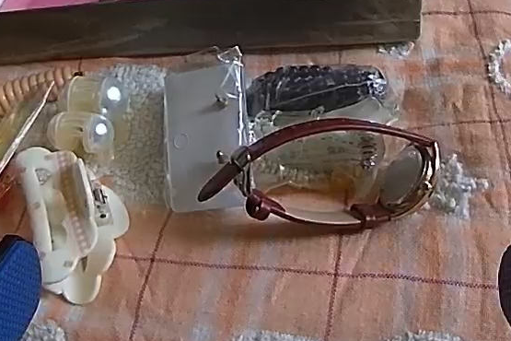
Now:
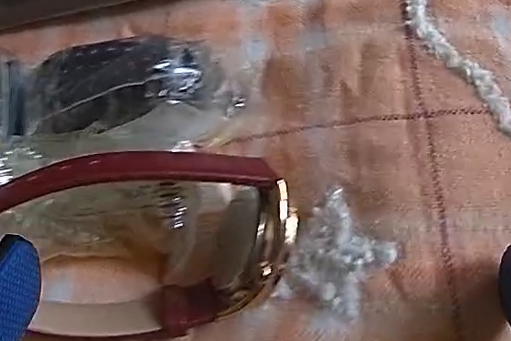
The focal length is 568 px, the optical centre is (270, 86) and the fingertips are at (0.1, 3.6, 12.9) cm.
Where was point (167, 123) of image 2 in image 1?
[363, 111]
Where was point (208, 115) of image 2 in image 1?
[383, 110]
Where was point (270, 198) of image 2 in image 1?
[427, 150]
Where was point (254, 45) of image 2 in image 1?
[397, 81]
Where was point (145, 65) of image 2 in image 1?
[354, 78]
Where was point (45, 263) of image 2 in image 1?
[268, 192]
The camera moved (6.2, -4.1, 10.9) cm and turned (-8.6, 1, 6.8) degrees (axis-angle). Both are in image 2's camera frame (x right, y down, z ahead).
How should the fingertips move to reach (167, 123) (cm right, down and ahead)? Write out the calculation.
Same point in image 1: (363, 111)
Lens distortion: small
With the camera's turn undone = (363, 111) rotated by (8.6, -1, -6.8) degrees = (351, 15)
Disparity in x = 351 - 167 = 184 px
Pixels from centre = 351 - 270 = 81 px
Depth = (focal length × move right - pixels from centre × move ahead) / disparity = (568 × 6.2 - 81 × 10.9) / 184 = (3521.6 - 882.9) / 184 = 2638.7 / 184 = 14.3 cm
Right of the camera = (x - centre x) × depth / focal length = (167 - 270) × 14.3 / 568 = -2.6 cm
Down from the camera = (y - centre y) × depth / focal length = (123 - 86) × 14.3 / 568 = 0.9 cm
From the fingertips = (right, down, depth) - fingertips = (-2.6, 0.9, 14.3) - (0.1, 3.6, 12.9) = (-2.7, -2.7, 1.4) cm
If I closed now, would that point be between the fingertips? no
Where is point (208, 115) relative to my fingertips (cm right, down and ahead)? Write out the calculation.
Same point in image 1: (383, 110)
Lens distortion: small
With the camera's turn undone = (383, 110) rotated by (8.6, -1, -6.8) degrees = (370, 12)
Disparity in x = 370 - 208 = 162 px
Pixels from centre = 370 - 270 = 100 px
Depth = (focal length × move right - pixels from centre × move ahead) / disparity = (568 × 6.2 - 100 × 10.9) / 162 = (3521.6 - 1090) / 162 = 2431.6 / 162 = 15.0 cm
Right of the camera = (x - centre x) × depth / focal length = (208 - 270) × 15.0 / 568 = -1.6 cm
Down from the camera = (y - centre y) × depth / focal length = (115 - 86) × 15.0 / 568 = 0.8 cm
From the fingertips = (right, down, depth) - fingertips = (-1.6, 0.8, 15.0) - (0.1, 3.6, 12.9) = (-1.7, -2.8, 2.1) cm
If I closed now, would that point be between the fingertips? no
